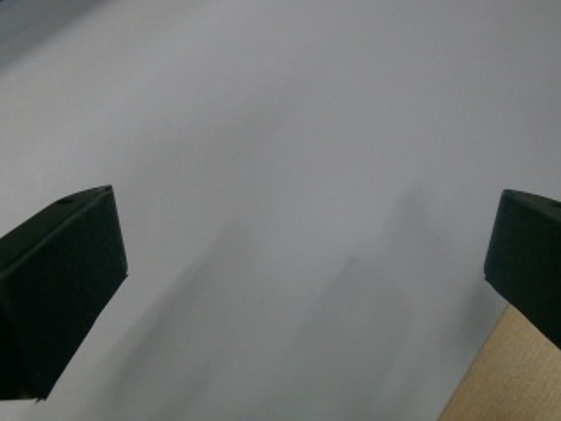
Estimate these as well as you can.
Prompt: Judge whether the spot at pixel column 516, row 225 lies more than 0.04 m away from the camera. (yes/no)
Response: Yes

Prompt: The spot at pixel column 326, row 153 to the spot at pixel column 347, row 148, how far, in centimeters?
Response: roughly 0.8 cm

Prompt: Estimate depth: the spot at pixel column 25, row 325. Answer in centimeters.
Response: The camera is 6.2 cm from the spot at pixel column 25, row 325.

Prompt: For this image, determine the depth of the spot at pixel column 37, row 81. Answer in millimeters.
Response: Close to 160 mm.

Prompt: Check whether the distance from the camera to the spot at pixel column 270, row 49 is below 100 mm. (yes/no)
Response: No

